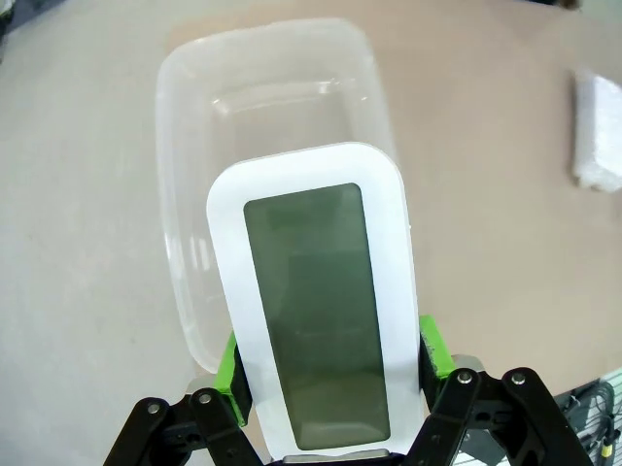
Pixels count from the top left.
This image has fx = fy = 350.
Out of the bare clock located at 316,311 and the spot at pixel 552,32, which one is the farther away?

spot at pixel 552,32

Out of the spot at pixel 336,314 and the spot at pixel 61,267, which one is the farther away?

spot at pixel 61,267

Out of the spot at pixel 288,316 and the spot at pixel 107,121, which one is the farther away?

spot at pixel 107,121

Out of the spot at pixel 397,368 and the spot at pixel 138,67, which one is the farther away?

spot at pixel 138,67

Estimate the distance that separates the bare clock located at 316,311 and the spot at pixel 107,121. [inches] Number only.

17.5

What's the 3D distance the spot at pixel 61,267 to the spot at pixel 138,67? [inches] Number only.

12.0

How much distance lies between the spot at pixel 336,314 and the spot at pixel 552,32, point to point? [inches] Number only.

22.0

